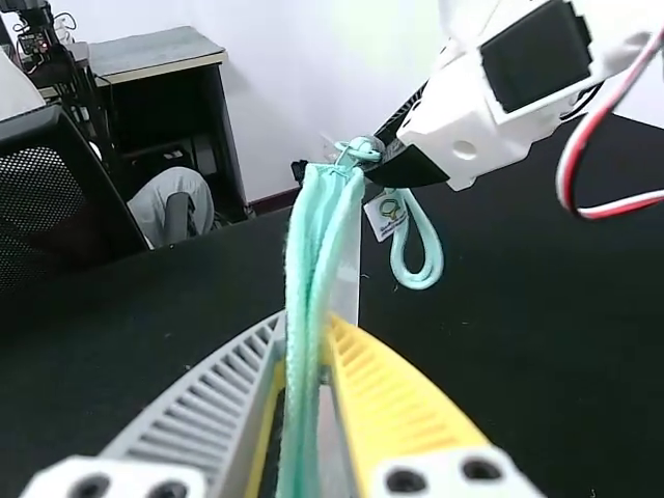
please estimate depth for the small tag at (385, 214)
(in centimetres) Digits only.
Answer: 25.3
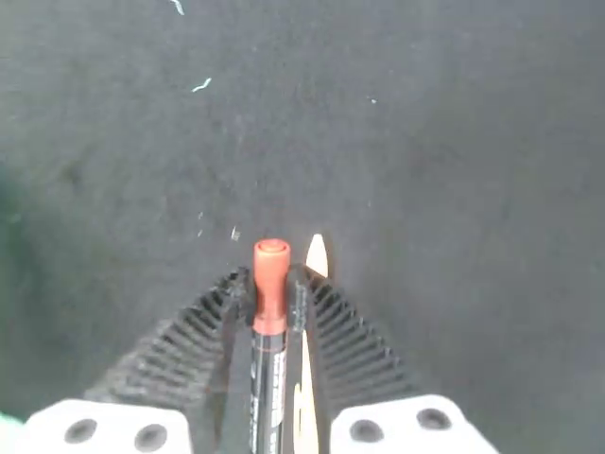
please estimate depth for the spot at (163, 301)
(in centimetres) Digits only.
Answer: 22.3
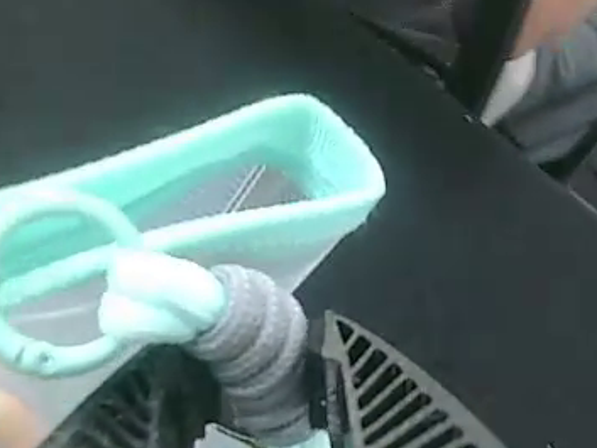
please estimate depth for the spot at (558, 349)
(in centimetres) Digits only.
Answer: 40.6
